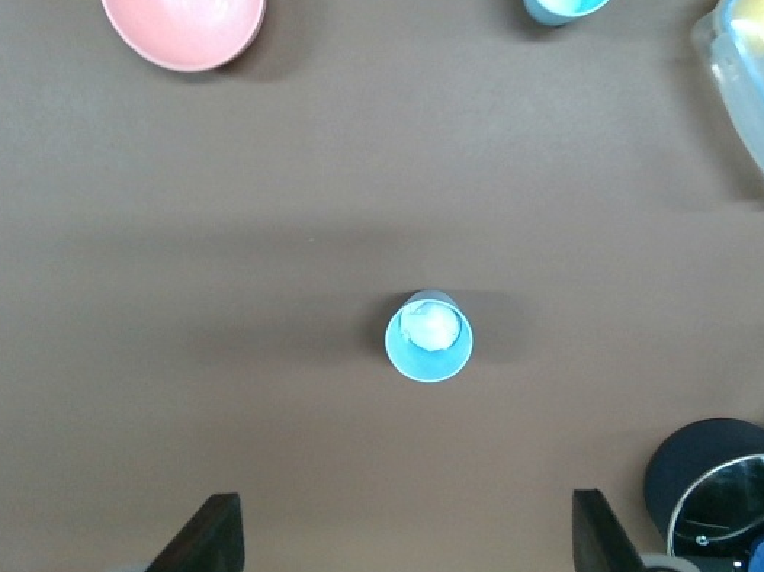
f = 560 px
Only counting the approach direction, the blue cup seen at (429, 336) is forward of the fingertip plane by 397 mm.
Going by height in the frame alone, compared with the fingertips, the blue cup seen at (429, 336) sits higher.
